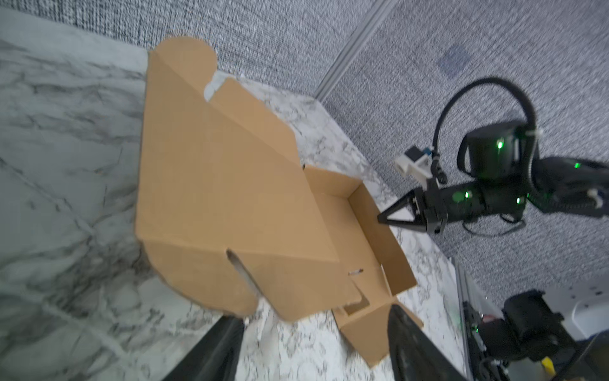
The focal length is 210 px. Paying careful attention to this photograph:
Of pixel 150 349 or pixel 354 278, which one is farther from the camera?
pixel 354 278

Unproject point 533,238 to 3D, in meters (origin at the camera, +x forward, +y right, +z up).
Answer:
(0.607, 0.634, -0.119)

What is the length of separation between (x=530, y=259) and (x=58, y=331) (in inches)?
36.79

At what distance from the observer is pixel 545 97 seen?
54.0 centimetres

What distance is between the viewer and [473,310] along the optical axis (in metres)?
0.520

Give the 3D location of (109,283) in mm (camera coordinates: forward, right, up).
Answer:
(147, -139, -58)

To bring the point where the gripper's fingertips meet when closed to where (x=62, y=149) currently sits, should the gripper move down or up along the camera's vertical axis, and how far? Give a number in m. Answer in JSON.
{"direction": "up", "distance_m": 0.085}

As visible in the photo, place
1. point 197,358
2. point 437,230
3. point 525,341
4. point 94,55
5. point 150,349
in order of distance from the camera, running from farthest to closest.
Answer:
point 525,341, point 437,230, point 94,55, point 150,349, point 197,358

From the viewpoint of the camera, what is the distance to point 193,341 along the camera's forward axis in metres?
0.072

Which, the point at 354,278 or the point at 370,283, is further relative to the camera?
the point at 370,283

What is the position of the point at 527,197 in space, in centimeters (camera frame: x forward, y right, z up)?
(28.8, 29.2, -0.4)

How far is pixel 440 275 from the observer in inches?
21.35

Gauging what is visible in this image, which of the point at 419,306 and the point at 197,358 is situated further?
the point at 419,306

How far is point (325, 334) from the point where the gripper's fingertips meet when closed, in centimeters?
16.7

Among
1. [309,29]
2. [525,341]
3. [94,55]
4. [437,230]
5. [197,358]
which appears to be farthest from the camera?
[309,29]

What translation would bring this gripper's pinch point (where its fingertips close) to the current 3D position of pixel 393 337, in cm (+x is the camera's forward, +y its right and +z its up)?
(-0.9, 3.3, -0.4)

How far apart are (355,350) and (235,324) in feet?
0.712

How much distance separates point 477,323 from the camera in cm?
47.0

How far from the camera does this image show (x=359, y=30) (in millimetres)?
687

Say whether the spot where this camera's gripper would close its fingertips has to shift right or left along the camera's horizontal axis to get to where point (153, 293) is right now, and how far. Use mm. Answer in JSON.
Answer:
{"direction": "left", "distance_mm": 118}

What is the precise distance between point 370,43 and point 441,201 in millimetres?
616

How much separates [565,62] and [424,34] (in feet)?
1.091

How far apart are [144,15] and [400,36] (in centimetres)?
65.9

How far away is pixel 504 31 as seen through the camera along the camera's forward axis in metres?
0.550

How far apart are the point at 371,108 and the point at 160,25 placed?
60.3cm

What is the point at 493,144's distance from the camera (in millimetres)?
266

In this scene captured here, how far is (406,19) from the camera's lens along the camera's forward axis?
0.644 metres
